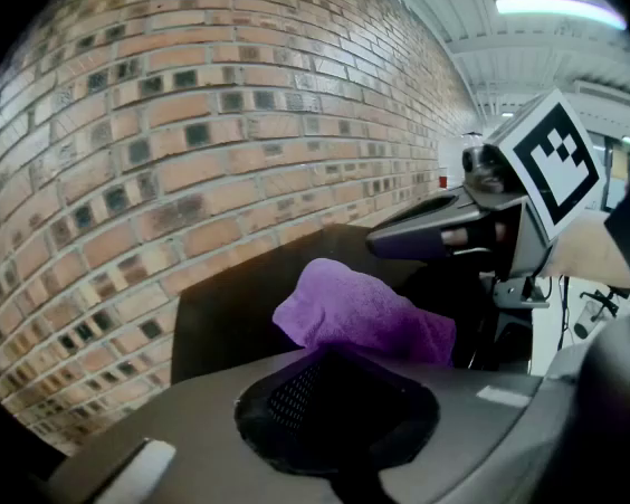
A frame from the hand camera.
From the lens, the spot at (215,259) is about 12 inches away.
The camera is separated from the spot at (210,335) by 6 inches.
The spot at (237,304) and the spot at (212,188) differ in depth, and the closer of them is the spot at (237,304).
